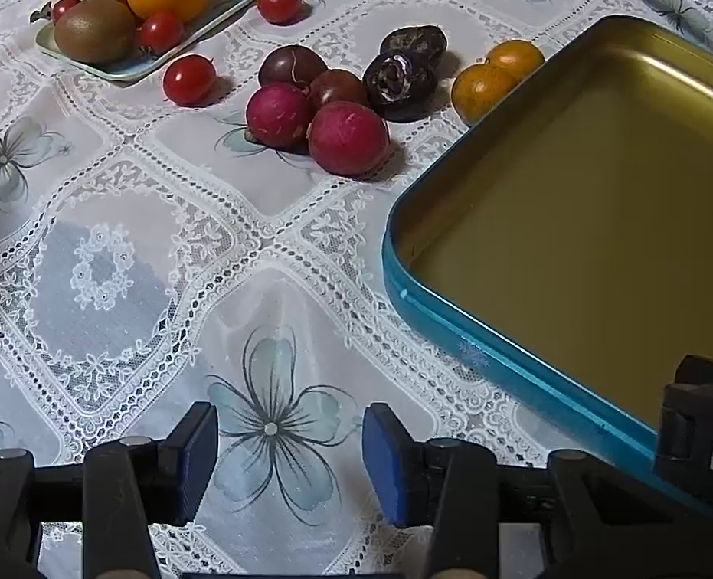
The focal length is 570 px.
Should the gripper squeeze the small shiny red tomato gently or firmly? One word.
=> Gently
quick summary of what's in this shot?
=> A gripper over a covered table with a metal tray, a loose group of round produce, and a plate holding more of it.
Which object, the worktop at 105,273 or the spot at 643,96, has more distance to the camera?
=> the spot at 643,96
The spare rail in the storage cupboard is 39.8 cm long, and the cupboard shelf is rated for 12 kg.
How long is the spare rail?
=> The spare rail is 39.8 cm long.
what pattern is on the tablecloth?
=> It has white lace-style bands with pale blue-grey flowers.
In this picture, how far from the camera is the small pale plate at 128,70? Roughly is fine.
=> 380 millimetres
